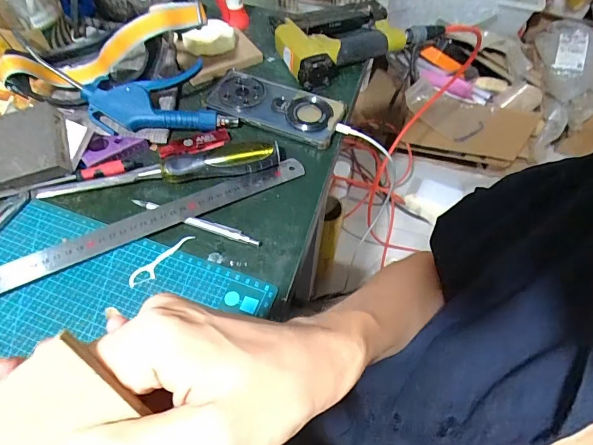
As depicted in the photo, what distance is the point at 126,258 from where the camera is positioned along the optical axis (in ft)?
1.236

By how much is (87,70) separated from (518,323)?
0.509m

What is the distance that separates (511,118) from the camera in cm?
109.6

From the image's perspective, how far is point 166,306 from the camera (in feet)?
0.551

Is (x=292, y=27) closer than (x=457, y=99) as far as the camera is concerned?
Yes

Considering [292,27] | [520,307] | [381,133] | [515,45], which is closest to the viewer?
[520,307]

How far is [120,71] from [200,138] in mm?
167

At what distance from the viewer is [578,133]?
1396 mm

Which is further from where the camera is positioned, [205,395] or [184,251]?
[184,251]

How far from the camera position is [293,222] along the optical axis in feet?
1.337

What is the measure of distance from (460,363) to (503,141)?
1.108m

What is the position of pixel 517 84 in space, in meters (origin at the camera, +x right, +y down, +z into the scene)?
(0.637, -0.398, 1.126)

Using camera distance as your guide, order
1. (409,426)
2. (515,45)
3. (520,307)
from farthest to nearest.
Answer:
(515,45) > (409,426) > (520,307)

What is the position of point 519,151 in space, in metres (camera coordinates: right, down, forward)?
(0.699, -0.222, 1.224)

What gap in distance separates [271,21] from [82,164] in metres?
0.338

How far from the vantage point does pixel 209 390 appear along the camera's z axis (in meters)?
0.148

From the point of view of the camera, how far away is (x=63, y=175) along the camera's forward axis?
16.30 inches

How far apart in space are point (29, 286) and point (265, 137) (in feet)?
0.939

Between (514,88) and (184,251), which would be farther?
(514,88)

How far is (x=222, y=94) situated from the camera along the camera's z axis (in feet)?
1.591

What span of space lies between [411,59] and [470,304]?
3.318 ft

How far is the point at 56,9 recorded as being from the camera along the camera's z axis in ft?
1.527

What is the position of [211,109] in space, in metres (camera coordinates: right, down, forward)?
(-0.105, -0.139, 0.484)
